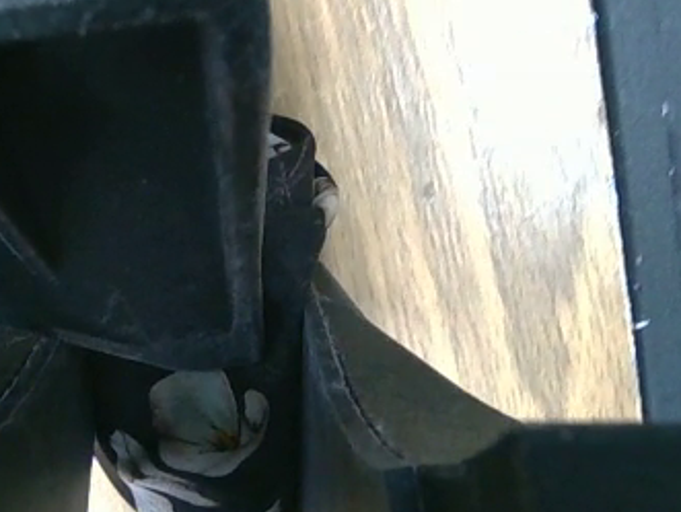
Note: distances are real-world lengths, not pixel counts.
Could you work out the distance between the spot at pixel x=373, y=447 and the spot at pixel x=192, y=447?
=> My estimate is 0.053 meters.
Tell me how far into the scene the spot at pixel x=373, y=447 sits, measured from the camera.
=> Around 0.067 meters.
the spot at pixel x=132, y=44 vs the spot at pixel x=505, y=13, which is further away
=> The spot at pixel x=505, y=13 lies farther out.
How far is the spot at pixel x=132, y=44 away from the spot at pixel x=511, y=52?
=> That's roughly 0.099 meters.
